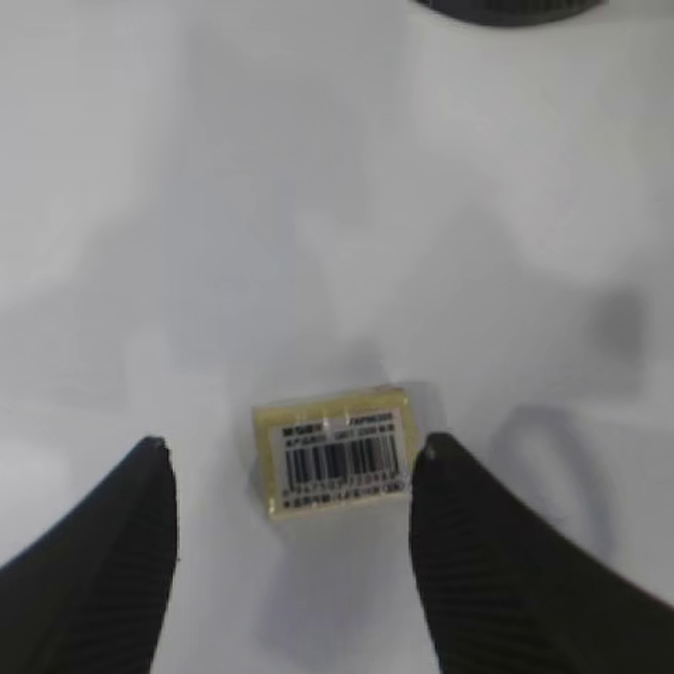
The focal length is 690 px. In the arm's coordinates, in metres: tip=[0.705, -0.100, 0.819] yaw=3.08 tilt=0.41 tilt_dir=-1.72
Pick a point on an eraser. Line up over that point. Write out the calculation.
Eraser: pixel (337, 450)
Going straight down, the gripper lands at: (285, 433)
Offset right in the picture ≈ 0.011 m
Offset up in the picture ≈ -0.003 m
Picture right, in the arm's axes = (cos(yaw), sin(yaw)) = (cos(3.08), sin(3.08)) = (-0.998, 0.062)
Picture up, in the arm's axes = (-sin(yaw), cos(yaw)) = (-0.062, -0.998)
Move = offset right × picture right + offset up × picture up = 0.011 × (-0.998, 0.062) + (-0.003) × (-0.062, -0.998) = (-0.011, 0.004) m
New position = tip + move = (0.705, -0.100) + (-0.011, 0.004) = (0.694, -0.096) m
Length of the move = √((-0.011)² + 0.004²) = 0.012 m
Lined up before the move (within 0.02 m)? 0.012 < 0.02, so yes
